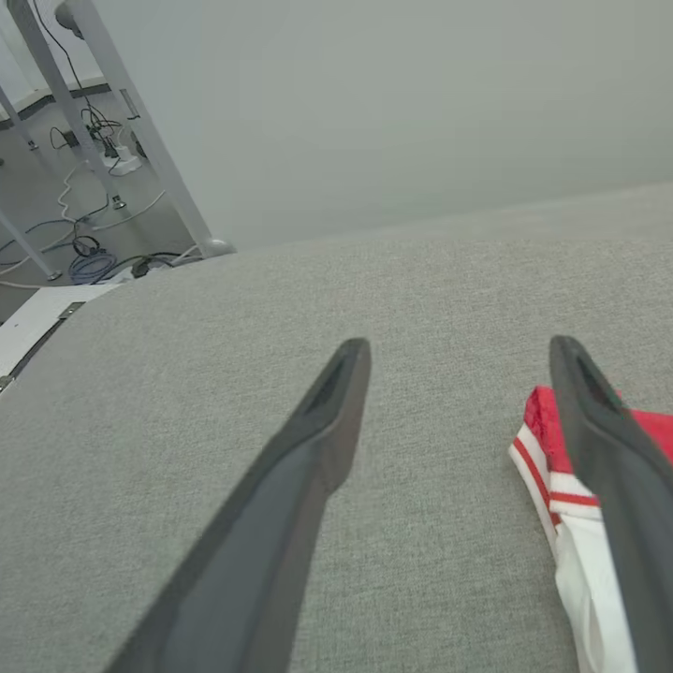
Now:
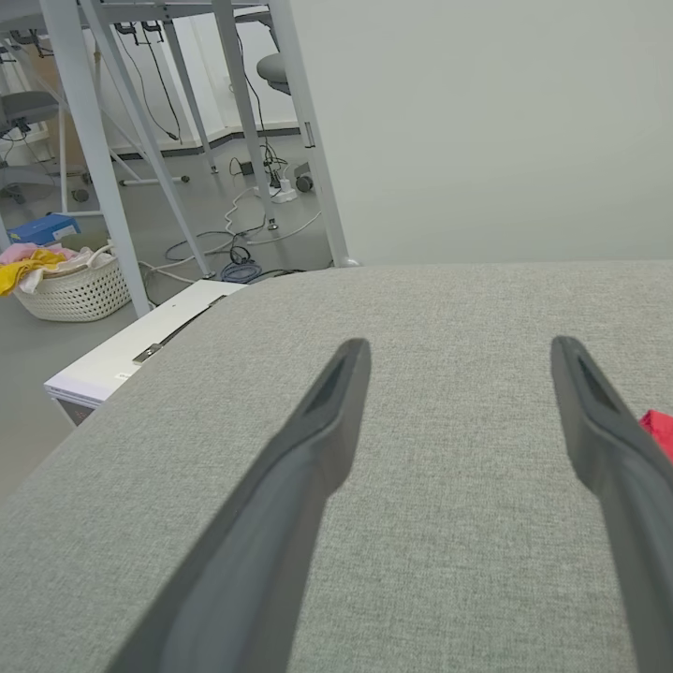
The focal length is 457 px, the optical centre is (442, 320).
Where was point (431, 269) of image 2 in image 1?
[303, 248]
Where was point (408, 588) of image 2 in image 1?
[330, 625]
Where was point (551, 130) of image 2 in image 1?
[407, 72]
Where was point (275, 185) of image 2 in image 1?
[111, 155]
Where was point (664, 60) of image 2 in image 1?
out of view
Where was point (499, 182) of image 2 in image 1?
[362, 134]
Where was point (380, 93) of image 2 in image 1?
[204, 45]
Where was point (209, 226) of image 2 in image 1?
[41, 215]
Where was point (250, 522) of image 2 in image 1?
on the gripper
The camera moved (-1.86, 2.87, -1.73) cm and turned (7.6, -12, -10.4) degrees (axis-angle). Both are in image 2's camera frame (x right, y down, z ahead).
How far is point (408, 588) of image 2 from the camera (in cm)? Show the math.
In image 1: (330, 625)
Lens distortion: small
Corrected for the turn = (330, 625) rotated by (-7.6, 12, 10.4) degrees = (360, 686)
Disparity in y = 686 - 588 = 98 px
Pixels from centre = 686 - 320 = 366 px
Depth = (focal length * move down - pixels from centre * move ahead) / disparity = (457 * 2.87 - 366 * (-1.73)) / 98 = (1311.59 - (-633.18)) / 98 = 1944.77 / 98 = 19.8 cm
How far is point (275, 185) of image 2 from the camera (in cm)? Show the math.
In image 1: (111, 155)
Lens distortion: too large to triangulate
Depth by eye: about 197.7 cm
